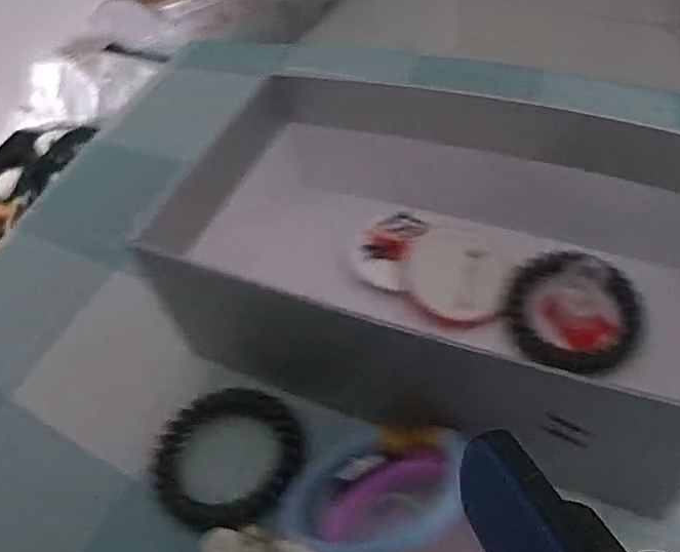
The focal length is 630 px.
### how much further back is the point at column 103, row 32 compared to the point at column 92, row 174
78.3 cm

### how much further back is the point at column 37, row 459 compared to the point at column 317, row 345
3.2 cm

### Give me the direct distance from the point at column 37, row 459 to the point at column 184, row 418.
6.1 cm

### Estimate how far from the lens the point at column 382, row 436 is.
18.4 cm

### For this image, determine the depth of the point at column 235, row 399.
21.0 cm

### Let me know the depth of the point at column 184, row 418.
20.9 cm

